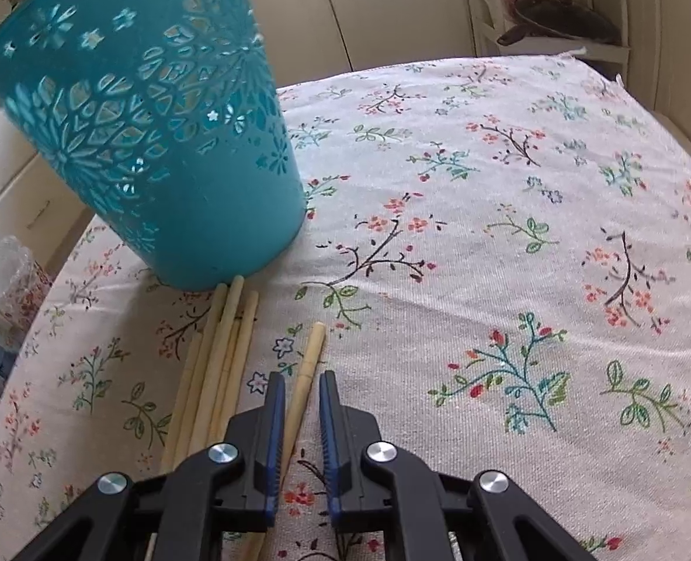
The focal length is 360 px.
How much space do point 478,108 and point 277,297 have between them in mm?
200

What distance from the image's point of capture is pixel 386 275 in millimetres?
155

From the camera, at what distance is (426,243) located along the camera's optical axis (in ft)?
0.532

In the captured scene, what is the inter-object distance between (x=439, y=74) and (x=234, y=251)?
0.251 metres

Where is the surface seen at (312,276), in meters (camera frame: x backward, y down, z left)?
(-0.165, -0.002, 0.015)

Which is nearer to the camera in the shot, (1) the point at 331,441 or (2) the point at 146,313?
(1) the point at 331,441

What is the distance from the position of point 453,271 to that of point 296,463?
0.098 meters

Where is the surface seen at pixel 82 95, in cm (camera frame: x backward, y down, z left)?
(-8.2, -6.2, 8.3)

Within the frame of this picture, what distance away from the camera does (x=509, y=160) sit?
187 mm

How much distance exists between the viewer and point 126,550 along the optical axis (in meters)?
0.046

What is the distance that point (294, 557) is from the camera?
0.292 feet

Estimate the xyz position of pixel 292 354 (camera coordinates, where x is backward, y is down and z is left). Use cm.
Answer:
(-14.1, 3.0, 2.1)

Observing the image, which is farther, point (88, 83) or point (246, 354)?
point (246, 354)

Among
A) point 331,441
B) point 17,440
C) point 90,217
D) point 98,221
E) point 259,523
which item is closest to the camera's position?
point 259,523

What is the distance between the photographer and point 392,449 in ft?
0.263

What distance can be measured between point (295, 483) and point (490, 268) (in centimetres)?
11.4

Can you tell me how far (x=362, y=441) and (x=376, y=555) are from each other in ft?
0.140

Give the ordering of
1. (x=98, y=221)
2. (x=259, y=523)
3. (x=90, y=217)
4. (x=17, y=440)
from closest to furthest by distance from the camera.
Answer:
1. (x=259, y=523)
2. (x=17, y=440)
3. (x=98, y=221)
4. (x=90, y=217)

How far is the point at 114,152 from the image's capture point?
0.102 metres

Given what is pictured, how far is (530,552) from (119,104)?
164 millimetres

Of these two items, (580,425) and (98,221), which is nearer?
(580,425)

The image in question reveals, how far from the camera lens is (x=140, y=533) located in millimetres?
53

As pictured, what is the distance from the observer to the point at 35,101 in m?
0.076
